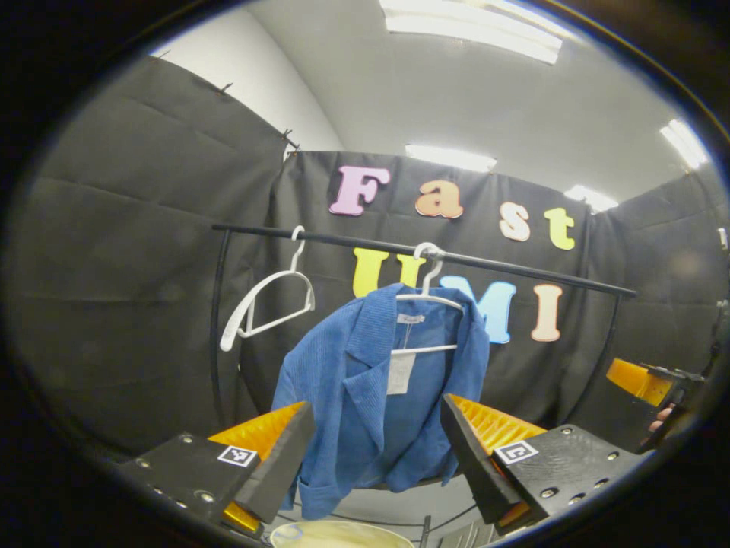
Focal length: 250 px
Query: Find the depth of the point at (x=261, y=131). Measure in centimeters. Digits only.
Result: 107.3
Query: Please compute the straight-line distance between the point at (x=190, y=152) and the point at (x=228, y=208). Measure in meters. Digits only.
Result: 0.376
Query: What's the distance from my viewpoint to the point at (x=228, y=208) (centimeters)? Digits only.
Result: 96.1
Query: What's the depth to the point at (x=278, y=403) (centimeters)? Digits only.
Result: 25.5
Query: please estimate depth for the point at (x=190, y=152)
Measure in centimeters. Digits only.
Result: 69.9
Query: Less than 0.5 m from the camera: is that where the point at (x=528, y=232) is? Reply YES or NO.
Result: NO.
